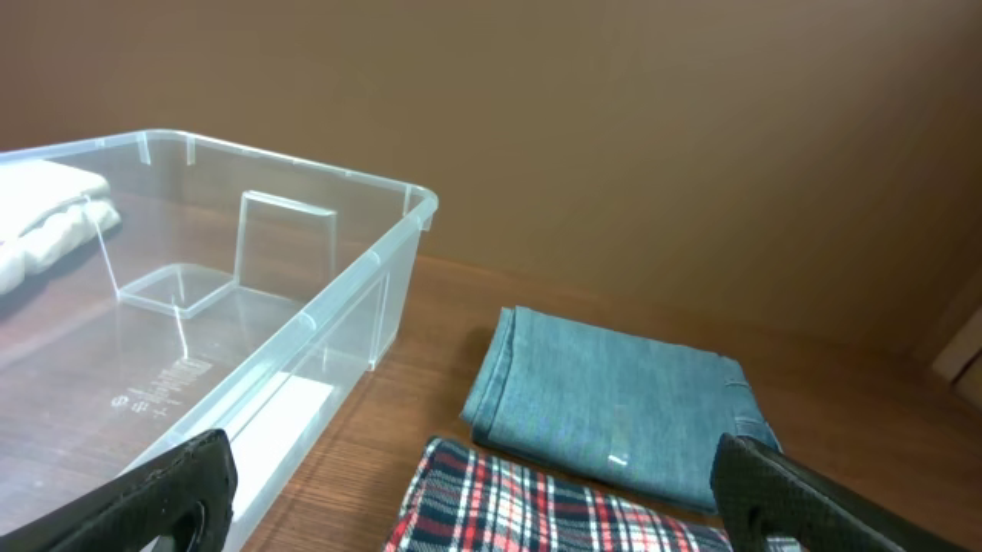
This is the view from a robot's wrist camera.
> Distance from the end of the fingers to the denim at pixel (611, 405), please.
300 mm.
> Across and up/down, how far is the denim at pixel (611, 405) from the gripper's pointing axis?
92 mm to the right, then 173 mm down.
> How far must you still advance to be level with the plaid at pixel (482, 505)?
119 mm.
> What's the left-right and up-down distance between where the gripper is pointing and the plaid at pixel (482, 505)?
3 mm to the left, then 152 mm down.
